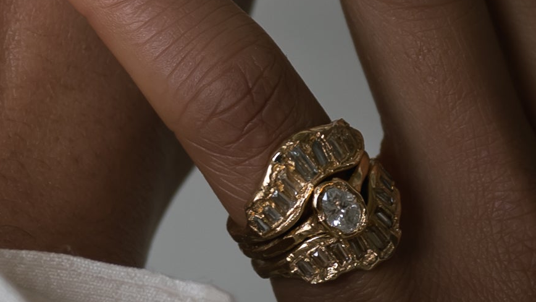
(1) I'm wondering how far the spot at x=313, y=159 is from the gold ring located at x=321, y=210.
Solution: About 0.8 cm
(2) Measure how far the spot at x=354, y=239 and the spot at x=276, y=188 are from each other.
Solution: About 1.5 cm
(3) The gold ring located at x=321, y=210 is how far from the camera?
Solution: About 36.0 cm
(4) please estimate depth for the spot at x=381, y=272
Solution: About 36.8 cm
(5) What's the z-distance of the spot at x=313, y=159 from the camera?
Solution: About 35.9 cm
